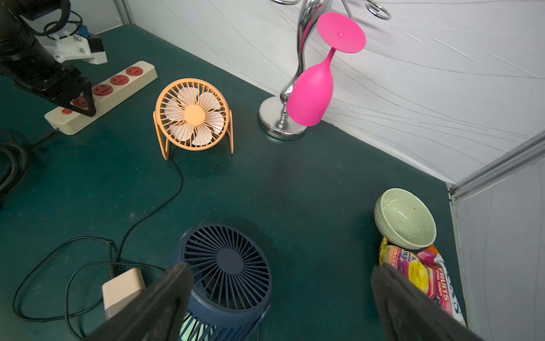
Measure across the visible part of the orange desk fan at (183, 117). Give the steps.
True size ~ 14.6 cm
Edges: (154, 120), (231, 113)
Apparent size = sqrt((231 - 154)**2 + (120 - 113)**2) = 77 px
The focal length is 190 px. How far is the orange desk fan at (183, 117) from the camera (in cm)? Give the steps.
Distance = focal length * true size / apparent size = 190 * 14.6 / 77 = 36.0 cm
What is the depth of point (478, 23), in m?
0.371
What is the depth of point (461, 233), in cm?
51.2
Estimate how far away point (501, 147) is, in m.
0.484
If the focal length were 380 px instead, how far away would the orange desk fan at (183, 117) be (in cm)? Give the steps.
Distance = focal length * true size / apparent size = 380 * 14.6 / 77 = 72.1 cm
